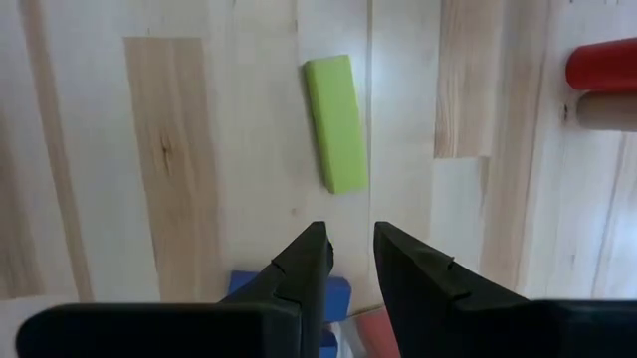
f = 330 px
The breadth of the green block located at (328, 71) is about 2.5 cm.
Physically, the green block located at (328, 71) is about 7.7 cm in length.
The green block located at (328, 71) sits 17.5 cm from the camera.
